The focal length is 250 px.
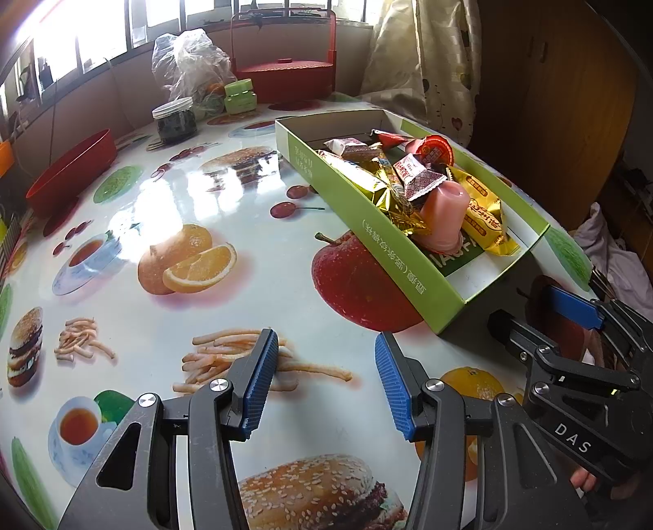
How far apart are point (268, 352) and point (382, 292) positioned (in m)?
0.077

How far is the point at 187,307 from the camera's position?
0.448 ft

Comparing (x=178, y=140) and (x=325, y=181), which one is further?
(x=178, y=140)

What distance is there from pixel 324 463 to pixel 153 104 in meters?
0.711

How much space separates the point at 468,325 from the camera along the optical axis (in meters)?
0.133

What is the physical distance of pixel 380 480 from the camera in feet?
0.278

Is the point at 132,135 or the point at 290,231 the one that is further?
the point at 132,135

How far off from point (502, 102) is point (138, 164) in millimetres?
1015

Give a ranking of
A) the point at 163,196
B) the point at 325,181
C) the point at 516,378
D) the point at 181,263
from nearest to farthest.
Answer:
the point at 516,378 → the point at 181,263 → the point at 325,181 → the point at 163,196

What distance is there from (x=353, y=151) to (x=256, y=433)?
0.668ft

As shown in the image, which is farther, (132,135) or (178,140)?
(132,135)

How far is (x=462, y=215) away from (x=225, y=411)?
17.2cm

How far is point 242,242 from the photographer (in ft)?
0.556

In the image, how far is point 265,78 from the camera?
14.19 inches

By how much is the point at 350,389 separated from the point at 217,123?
42.5 cm

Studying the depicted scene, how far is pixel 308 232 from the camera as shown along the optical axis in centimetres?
17.5

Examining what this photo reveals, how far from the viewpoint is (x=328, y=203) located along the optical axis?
19.3 centimetres

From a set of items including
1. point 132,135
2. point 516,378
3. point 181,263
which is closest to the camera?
point 516,378

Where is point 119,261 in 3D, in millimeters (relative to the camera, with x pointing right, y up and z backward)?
(-168, 10, -156)

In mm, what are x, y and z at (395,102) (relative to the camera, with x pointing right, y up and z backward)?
(202, 485, -568)

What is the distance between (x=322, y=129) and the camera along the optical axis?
0.251m

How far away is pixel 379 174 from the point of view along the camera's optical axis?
0.183 metres

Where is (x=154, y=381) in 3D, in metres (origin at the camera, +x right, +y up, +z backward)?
(-0.095, -0.060, -0.107)
